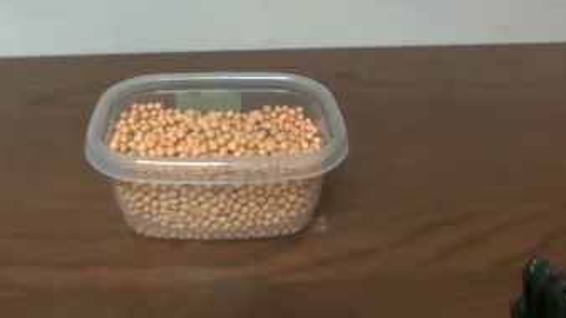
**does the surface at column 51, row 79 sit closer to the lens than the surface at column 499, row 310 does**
no

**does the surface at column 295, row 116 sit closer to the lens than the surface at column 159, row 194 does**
no

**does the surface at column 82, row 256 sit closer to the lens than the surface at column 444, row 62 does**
yes

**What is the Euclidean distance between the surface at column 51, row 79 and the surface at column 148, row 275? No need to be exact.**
31 cm

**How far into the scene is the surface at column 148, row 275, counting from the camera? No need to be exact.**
32 cm

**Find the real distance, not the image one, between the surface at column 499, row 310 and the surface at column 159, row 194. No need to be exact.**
20 cm

